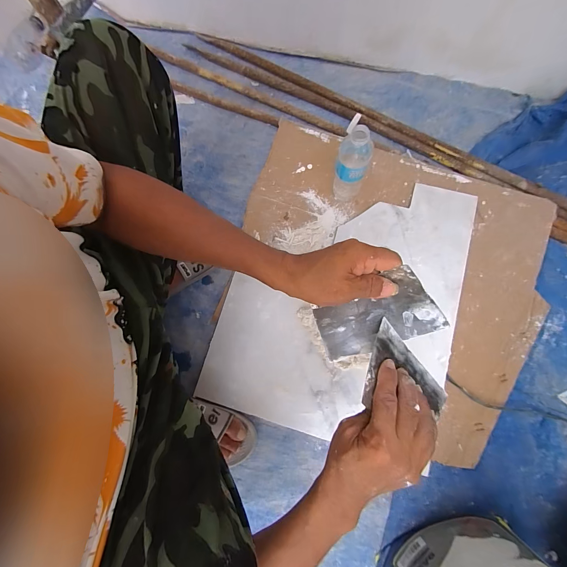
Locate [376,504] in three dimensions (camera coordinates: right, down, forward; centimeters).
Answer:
(17.7, 42.1, 54.2)

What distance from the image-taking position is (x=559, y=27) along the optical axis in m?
0.646

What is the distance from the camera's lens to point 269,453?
1.883ft

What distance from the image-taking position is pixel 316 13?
0.759 m

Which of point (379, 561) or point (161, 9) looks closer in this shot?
point (379, 561)

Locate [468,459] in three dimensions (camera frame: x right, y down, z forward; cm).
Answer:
(35.5, 33.6, 54.4)

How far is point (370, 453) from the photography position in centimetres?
26.4

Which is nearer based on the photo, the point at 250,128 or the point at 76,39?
the point at 76,39

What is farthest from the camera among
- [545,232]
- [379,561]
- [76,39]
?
[545,232]

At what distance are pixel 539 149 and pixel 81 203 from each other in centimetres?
95.2

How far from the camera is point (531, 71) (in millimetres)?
736

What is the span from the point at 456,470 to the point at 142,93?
31.94 inches

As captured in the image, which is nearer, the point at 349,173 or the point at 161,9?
the point at 349,173

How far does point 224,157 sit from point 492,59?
74.0 cm

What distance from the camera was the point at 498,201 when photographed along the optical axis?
0.671 meters

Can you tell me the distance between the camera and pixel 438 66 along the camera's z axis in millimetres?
781

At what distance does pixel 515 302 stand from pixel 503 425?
0.839ft

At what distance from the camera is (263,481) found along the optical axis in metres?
0.561

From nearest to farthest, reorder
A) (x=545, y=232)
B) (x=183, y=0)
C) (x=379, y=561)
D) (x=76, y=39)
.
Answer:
(x=76, y=39)
(x=379, y=561)
(x=545, y=232)
(x=183, y=0)

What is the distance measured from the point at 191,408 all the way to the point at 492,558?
1.514 feet

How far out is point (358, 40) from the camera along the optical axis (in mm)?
785

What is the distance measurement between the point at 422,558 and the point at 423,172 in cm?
75.6

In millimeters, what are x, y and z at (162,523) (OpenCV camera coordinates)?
(-87, 174, 206)
